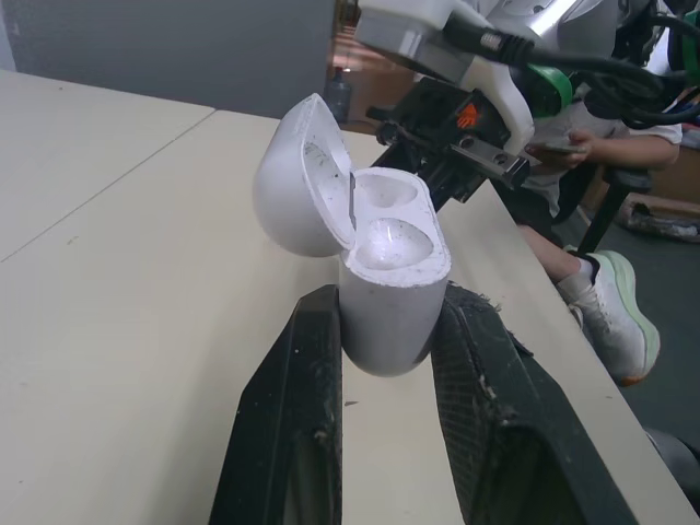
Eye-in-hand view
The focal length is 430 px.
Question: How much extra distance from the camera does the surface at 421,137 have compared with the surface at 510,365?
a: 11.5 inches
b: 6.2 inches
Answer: b

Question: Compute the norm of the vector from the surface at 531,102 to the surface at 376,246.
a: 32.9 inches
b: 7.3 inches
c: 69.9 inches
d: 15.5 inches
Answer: b

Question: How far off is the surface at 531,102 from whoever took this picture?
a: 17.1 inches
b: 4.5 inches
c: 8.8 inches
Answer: c

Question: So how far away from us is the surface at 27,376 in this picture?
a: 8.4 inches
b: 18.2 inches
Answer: a

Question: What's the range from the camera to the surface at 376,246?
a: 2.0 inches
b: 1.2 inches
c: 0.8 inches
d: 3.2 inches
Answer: d

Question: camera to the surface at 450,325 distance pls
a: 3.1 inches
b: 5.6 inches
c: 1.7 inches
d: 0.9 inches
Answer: a

